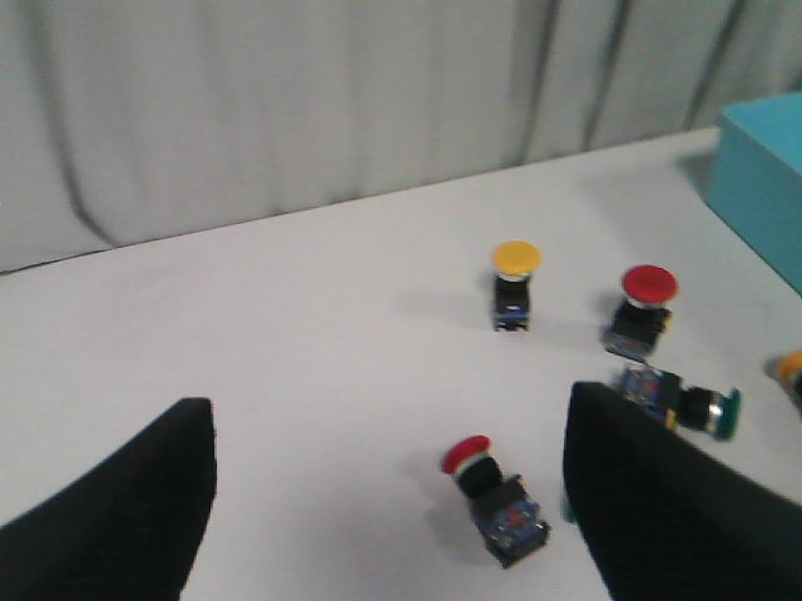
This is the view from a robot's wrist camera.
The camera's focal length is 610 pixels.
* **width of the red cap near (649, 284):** 3.8 cm.
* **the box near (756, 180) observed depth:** 53.7 cm.
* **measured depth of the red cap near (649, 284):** 45.2 cm.
